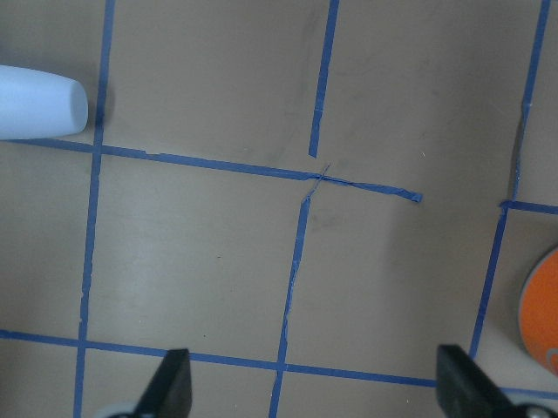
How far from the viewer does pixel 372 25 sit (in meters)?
0.450

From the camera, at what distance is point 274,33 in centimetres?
44.9

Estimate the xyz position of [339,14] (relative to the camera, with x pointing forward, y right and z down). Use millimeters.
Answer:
(448, 66, -217)

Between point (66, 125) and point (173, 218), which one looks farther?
point (173, 218)

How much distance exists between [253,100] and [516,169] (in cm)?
31.9

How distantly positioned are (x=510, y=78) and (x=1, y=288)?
2.113 feet

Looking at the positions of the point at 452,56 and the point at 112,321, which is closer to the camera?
the point at 452,56

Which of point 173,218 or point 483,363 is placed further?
point 483,363

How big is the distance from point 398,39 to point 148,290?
16.10 inches

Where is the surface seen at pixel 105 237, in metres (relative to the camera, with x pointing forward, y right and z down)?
(0.475, -0.204, 0.032)

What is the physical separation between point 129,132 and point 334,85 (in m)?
0.238

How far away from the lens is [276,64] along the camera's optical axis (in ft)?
1.488

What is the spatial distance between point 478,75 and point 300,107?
20.6 centimetres

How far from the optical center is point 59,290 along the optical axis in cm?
48.2

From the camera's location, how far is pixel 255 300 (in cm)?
48.9

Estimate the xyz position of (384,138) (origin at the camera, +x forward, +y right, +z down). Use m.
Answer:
(0.467, 0.121, -0.084)

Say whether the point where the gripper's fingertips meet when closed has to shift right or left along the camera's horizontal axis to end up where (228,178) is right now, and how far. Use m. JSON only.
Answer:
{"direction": "left", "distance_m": 0.072}

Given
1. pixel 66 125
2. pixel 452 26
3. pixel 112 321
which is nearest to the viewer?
pixel 66 125

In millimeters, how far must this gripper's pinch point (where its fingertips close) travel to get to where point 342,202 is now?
329

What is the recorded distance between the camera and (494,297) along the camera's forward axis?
1.630 feet

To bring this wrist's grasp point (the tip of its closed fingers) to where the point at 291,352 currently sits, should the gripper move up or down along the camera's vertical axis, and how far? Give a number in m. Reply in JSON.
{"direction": "down", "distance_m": 0.117}

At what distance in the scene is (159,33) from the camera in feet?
1.463

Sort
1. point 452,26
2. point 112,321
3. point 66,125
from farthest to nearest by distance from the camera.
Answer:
point 112,321, point 452,26, point 66,125

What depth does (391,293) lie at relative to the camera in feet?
1.617

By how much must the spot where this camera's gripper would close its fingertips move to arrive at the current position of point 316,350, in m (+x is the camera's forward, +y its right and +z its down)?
(0.339, 0.033, 0.115)

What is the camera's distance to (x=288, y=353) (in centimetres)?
50.0

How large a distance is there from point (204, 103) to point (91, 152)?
142 millimetres
